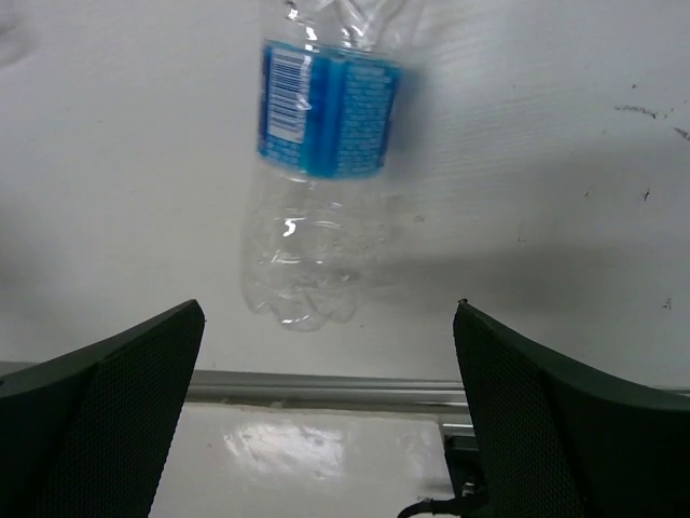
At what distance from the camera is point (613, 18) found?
15.7 centimetres

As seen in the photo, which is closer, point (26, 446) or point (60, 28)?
point (26, 446)

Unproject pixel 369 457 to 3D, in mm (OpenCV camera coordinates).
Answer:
(18, 143, 314)

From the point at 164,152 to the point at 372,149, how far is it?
152 mm

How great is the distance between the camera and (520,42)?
0.558ft

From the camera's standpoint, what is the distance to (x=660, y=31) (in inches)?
6.07

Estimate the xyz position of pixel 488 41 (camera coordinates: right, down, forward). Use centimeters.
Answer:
(6.0, -9.3, 17.3)

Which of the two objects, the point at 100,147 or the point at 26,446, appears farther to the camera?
the point at 100,147

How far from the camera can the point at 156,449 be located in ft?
0.383

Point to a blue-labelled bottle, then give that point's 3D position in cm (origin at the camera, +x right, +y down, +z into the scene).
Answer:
(319, 173), at (-1.0, -3.7, 16.8)

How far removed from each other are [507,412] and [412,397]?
0.183 m

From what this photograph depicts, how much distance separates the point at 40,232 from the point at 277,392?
230 mm

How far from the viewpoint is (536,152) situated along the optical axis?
18.6 cm

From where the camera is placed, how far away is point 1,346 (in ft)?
1.474

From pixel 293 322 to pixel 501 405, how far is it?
19.3 centimetres

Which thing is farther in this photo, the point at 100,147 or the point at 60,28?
the point at 100,147

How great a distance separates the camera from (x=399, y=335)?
0.842ft

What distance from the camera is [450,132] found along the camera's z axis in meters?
0.195
